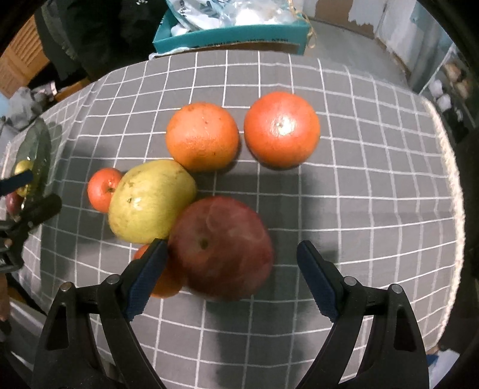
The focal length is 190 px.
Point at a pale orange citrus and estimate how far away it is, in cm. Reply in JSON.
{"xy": [202, 139], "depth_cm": 13.0}
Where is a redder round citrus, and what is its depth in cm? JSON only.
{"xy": [281, 128], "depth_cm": 12.7}
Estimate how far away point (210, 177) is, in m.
0.176
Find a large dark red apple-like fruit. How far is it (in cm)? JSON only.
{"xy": [221, 248], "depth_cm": 10.0}
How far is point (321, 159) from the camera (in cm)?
16.9
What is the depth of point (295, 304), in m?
0.133
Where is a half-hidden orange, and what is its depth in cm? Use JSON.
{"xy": [168, 284], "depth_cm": 11.3}
